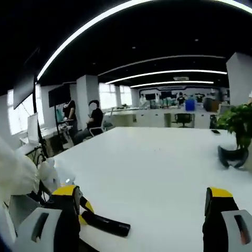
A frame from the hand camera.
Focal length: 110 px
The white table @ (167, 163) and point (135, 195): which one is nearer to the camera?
Point (135, 195)
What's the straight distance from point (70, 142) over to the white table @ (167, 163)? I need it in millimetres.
2437 millimetres
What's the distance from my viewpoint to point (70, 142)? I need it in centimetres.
238.7 centimetres
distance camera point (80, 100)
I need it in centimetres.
385.9 centimetres
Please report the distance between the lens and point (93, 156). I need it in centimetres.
66.8 centimetres
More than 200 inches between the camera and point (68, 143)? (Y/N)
N
